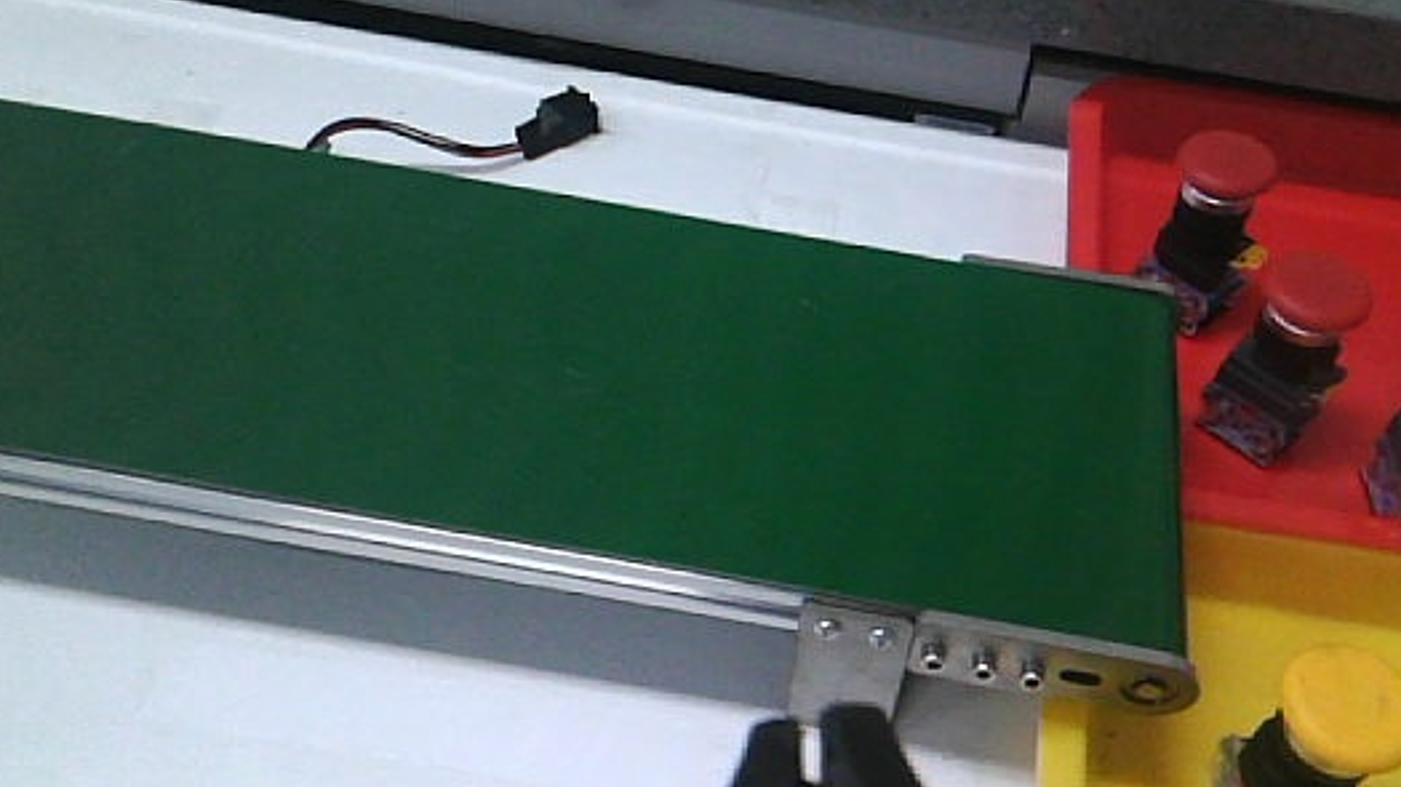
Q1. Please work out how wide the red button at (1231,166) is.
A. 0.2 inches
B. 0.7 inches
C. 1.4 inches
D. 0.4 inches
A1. C

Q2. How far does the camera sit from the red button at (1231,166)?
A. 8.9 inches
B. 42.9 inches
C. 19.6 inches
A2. C

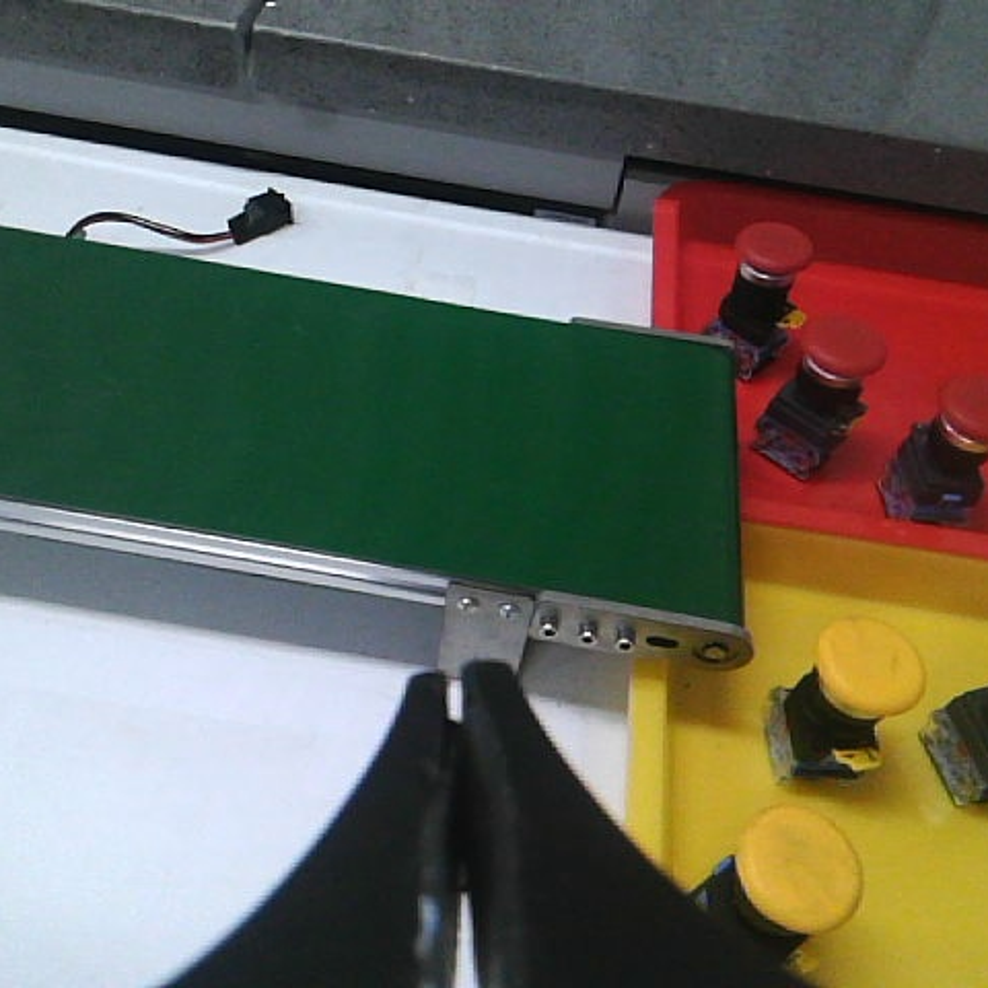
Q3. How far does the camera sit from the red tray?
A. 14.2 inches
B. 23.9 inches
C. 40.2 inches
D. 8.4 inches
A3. B

